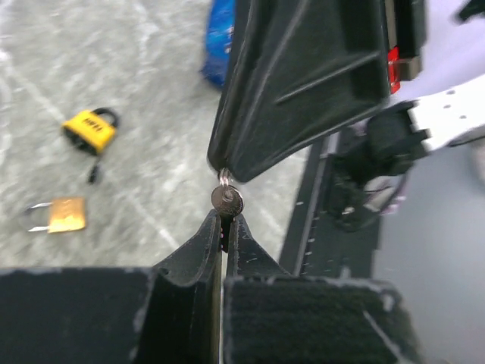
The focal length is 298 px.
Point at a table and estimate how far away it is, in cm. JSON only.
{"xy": [152, 76], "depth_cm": 44.2}
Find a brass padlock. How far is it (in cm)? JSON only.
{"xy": [66, 215], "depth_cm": 31.1}
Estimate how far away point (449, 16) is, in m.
0.534
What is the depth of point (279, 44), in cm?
10.6
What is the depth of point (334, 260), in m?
0.433
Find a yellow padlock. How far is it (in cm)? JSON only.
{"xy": [90, 129], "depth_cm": 34.2}
